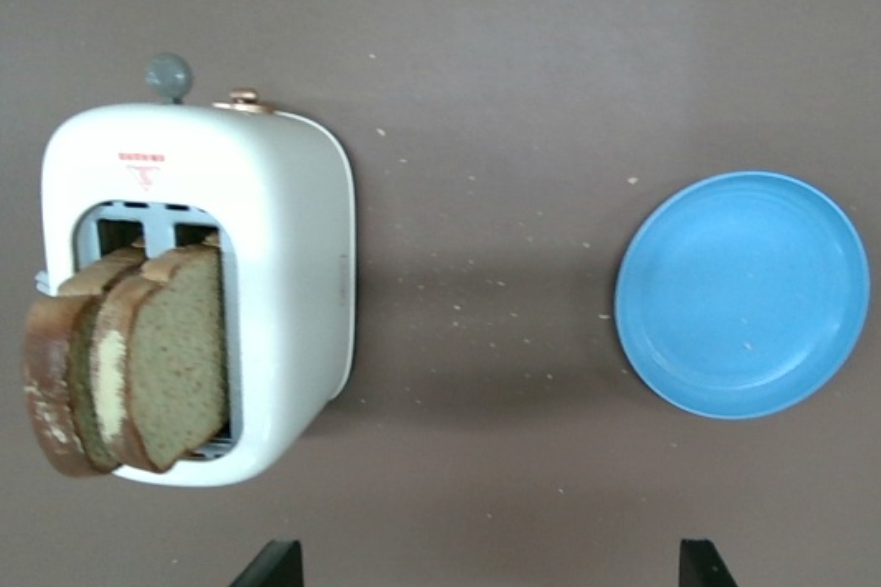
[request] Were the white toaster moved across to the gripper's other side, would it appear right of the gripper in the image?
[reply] yes
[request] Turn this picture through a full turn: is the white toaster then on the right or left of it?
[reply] left
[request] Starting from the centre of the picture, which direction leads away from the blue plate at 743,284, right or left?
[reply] left
